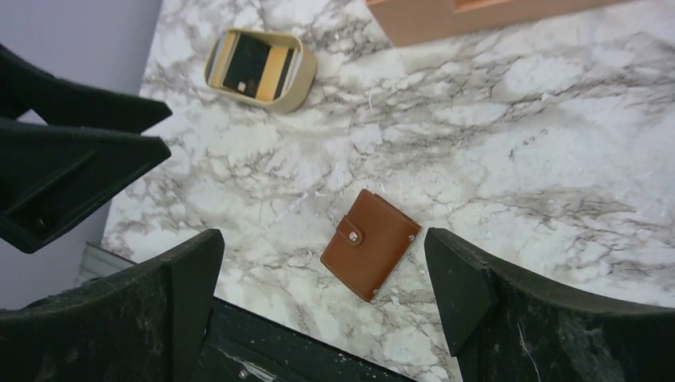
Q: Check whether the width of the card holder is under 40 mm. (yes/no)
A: No.
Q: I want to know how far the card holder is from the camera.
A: 387 mm from the camera.
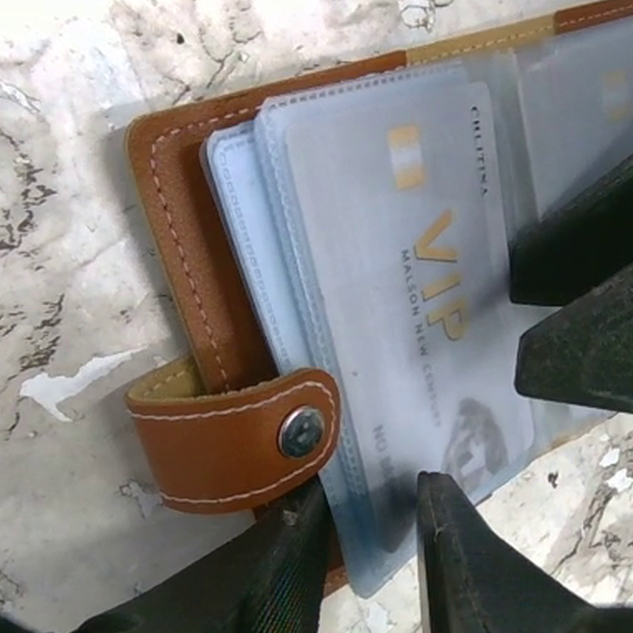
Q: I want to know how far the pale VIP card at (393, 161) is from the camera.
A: 135 mm from the camera.
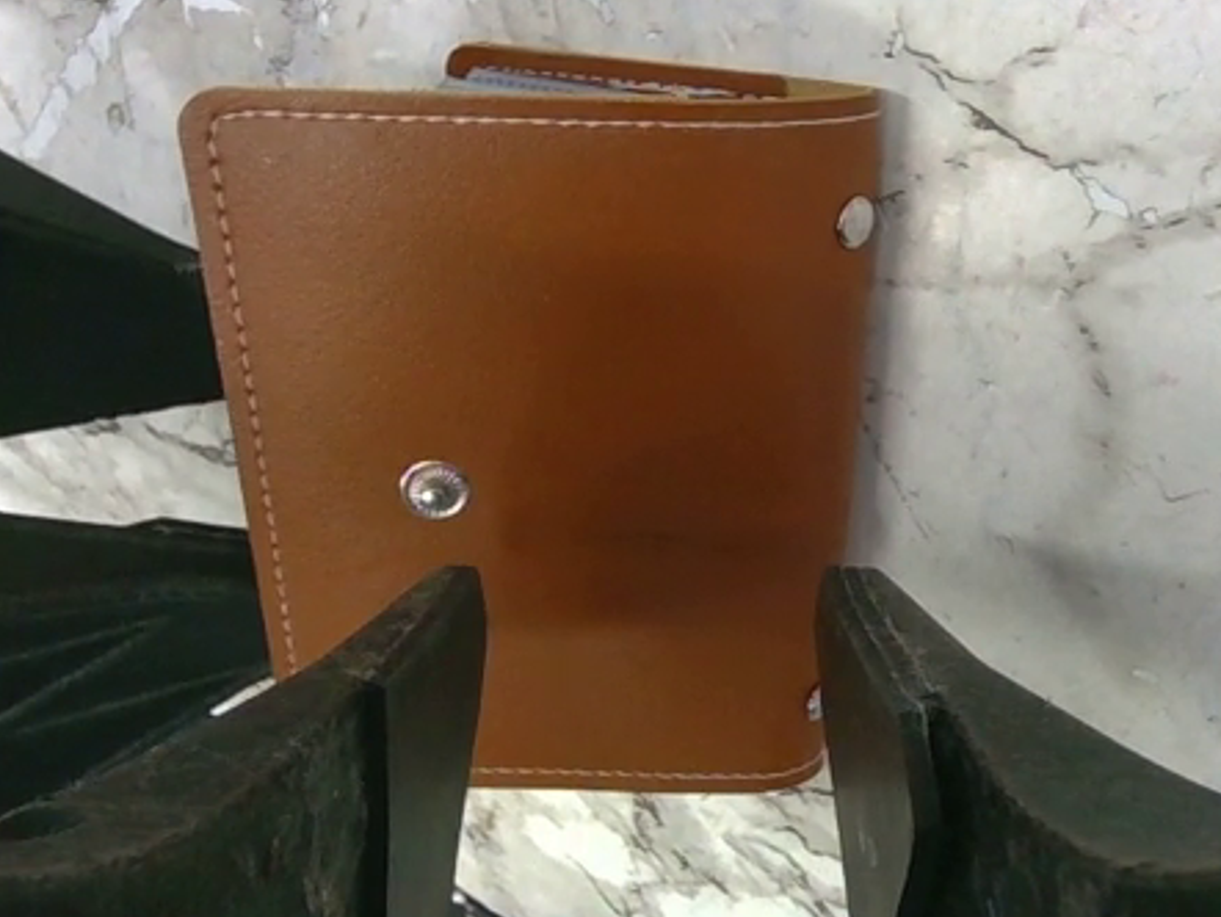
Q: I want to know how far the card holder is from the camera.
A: 144 mm from the camera.
